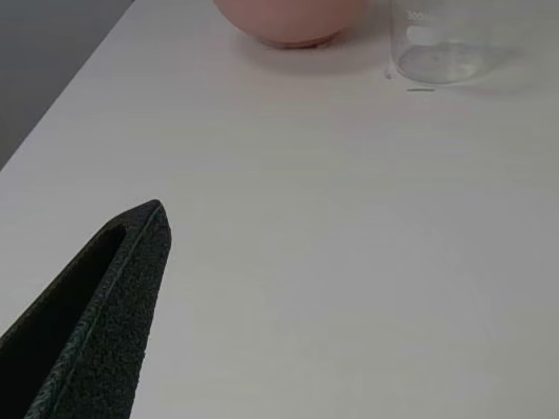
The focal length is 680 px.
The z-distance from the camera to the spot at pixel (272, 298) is 34.8 centimetres.
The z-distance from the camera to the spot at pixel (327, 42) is 57.0 centimetres.
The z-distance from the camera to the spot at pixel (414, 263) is 35.0 centimetres.
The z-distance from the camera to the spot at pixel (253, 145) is 46.2 centimetres.
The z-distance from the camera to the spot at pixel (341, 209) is 39.5 centimetres.
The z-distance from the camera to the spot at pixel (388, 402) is 28.5 centimetres.
